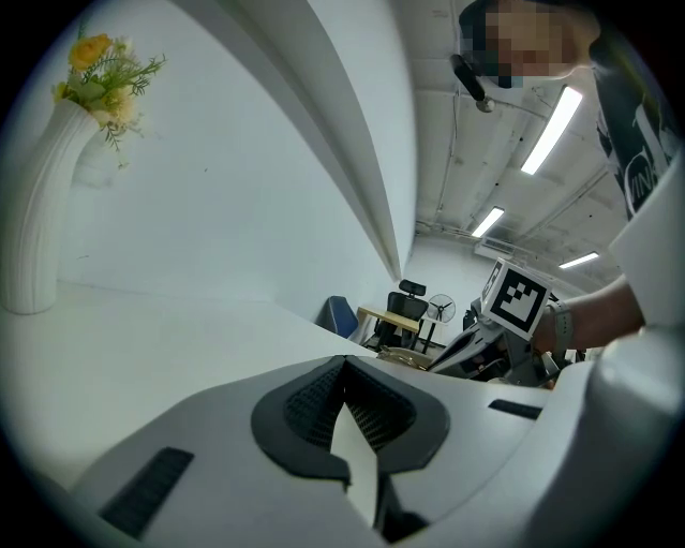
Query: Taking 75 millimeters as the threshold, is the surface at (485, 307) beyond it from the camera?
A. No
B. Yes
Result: B
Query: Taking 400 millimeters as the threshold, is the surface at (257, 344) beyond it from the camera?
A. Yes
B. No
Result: B
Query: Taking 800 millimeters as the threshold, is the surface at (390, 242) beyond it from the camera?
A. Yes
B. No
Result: A
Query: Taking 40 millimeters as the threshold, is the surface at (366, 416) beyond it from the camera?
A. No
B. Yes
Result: B
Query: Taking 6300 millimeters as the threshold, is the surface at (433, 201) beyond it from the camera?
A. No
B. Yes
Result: A
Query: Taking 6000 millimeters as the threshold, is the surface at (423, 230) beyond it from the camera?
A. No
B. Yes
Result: A
